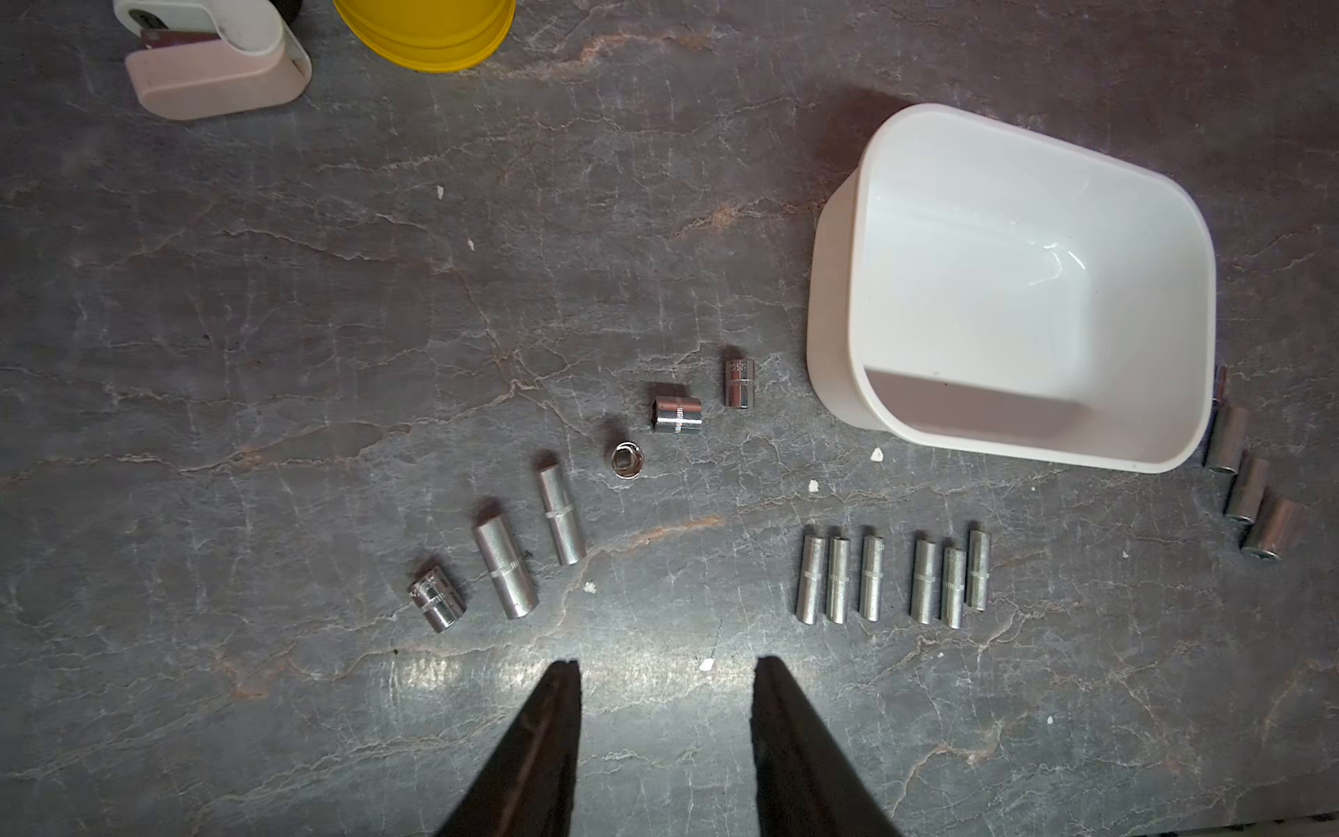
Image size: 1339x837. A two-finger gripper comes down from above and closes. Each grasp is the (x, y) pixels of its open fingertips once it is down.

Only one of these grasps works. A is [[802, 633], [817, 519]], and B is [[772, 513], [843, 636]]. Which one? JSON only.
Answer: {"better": "A", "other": "slips"}

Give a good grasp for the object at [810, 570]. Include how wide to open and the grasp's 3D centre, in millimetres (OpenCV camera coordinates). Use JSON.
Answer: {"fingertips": [[799, 635], [817, 516]], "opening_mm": 67, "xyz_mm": [86, 90, 283]}

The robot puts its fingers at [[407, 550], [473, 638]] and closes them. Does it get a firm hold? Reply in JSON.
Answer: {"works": true}

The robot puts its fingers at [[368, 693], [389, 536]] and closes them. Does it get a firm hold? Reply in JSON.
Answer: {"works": false, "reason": "misses"}

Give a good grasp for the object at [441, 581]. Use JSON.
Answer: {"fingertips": [[406, 619], [474, 570]]}

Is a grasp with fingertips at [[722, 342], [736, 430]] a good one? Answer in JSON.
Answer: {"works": true}

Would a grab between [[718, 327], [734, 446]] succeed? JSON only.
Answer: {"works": true}

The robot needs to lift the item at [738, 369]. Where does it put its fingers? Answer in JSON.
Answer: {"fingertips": [[731, 323], [741, 446]]}

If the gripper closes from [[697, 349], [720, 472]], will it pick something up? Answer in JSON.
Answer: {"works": false, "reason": "slips"}

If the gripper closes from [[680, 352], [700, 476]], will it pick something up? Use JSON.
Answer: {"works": true}

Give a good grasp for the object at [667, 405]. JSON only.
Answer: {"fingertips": [[672, 454], [672, 378]]}

